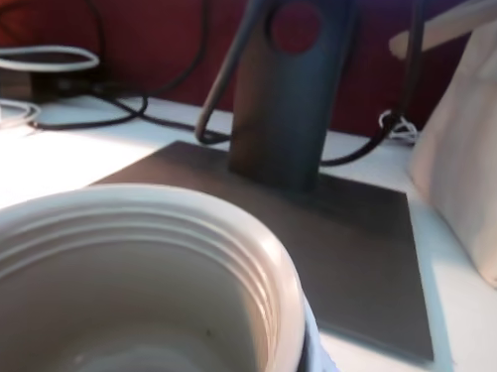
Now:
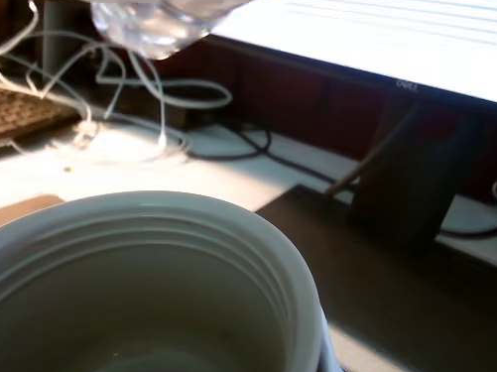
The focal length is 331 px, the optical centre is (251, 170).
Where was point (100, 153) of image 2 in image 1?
out of view
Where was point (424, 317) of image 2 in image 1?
[308, 251]
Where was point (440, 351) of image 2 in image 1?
[327, 284]
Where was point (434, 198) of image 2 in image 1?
[309, 119]
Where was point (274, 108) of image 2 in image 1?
[150, 69]
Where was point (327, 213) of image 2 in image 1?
[204, 163]
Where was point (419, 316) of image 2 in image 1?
[302, 251]
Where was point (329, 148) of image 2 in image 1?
[217, 105]
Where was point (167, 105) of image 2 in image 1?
[4, 72]
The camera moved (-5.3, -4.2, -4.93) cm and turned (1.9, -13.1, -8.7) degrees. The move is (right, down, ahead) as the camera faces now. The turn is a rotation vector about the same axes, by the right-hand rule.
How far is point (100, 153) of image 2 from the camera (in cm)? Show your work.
Match in image 1: out of view, so can't triangulate
Depth ≈ 39.6 cm
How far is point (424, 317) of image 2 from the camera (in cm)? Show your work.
Match in image 1: (308, 251)
Lens distortion: small
Without the rotation = (308, 251) rotated by (-1.9, 13.1, 8.7) degrees = (376, 283)
Shift in x = 376 − 424 = -48 px
Pixels from centre = 376 − 251 = 125 px
Depth = (focal length × move right − pixels from centre × move ahead) ÷ shift = (331 × (-5.3) − 125 × (-4.93)) ÷ (-48) = (-1754.3 − (-616.25)) ÷ (-48) = -1138.05 ÷ (-48) = 23.7 cm
